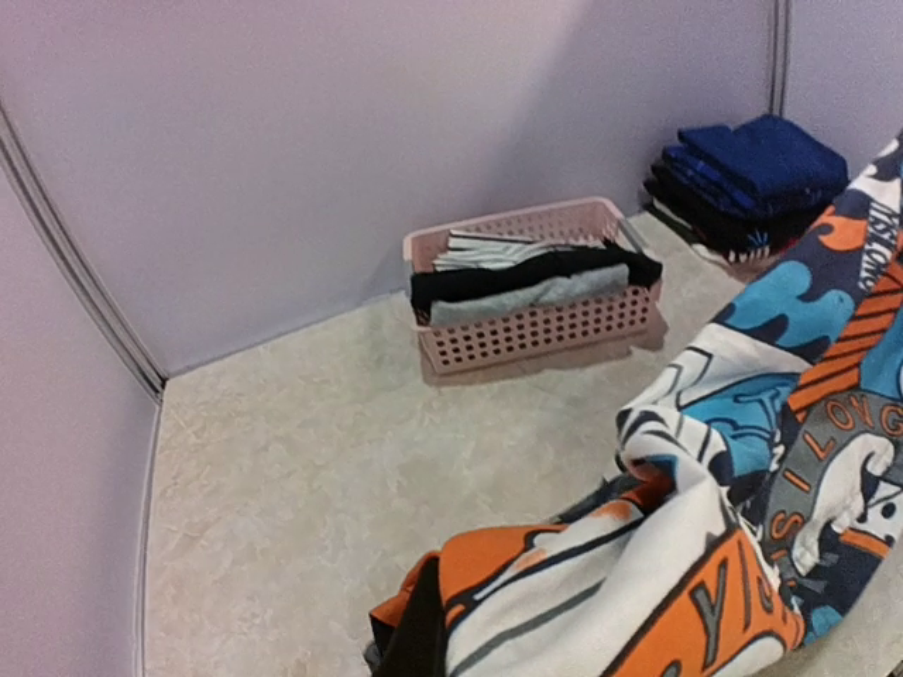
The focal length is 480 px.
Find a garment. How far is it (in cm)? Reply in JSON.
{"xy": [600, 281], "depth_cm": 46.6}
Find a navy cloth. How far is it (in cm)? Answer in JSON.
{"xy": [766, 155], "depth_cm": 55.4}
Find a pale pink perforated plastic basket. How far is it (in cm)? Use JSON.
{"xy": [531, 332], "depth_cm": 52.6}
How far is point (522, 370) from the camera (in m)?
0.546
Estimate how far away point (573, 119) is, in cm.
63.8
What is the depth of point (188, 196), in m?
0.542
